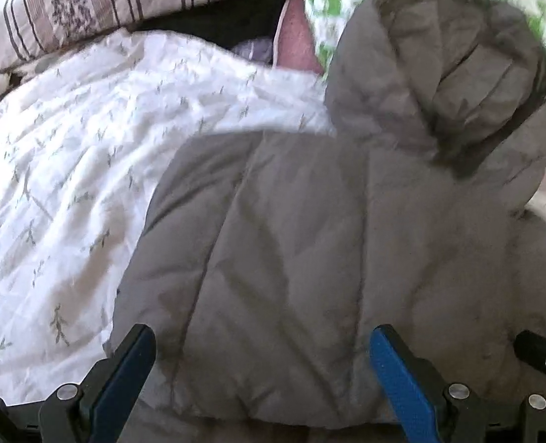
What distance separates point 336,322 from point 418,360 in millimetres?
42

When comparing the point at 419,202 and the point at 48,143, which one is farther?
the point at 48,143

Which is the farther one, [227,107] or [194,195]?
[227,107]

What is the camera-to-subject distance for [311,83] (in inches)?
14.85

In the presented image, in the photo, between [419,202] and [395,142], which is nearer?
[419,202]

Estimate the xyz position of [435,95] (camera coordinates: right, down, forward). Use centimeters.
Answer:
(16.9, -13.4, 26.6)

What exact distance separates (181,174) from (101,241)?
0.082 meters

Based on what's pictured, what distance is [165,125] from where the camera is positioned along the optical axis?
30.8 centimetres

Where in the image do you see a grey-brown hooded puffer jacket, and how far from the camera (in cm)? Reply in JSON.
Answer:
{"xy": [316, 261], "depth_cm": 13.5}

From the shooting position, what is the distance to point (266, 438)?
11.0 centimetres

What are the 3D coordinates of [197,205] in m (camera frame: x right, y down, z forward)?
(-0.041, -0.009, 0.164)

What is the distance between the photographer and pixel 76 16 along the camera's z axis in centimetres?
30.1

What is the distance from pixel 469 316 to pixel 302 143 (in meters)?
0.146

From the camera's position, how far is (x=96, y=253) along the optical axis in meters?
0.191

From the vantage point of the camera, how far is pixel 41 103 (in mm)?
314

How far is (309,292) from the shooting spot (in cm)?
12.7

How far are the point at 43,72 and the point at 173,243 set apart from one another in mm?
425

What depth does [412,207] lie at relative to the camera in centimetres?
16.1
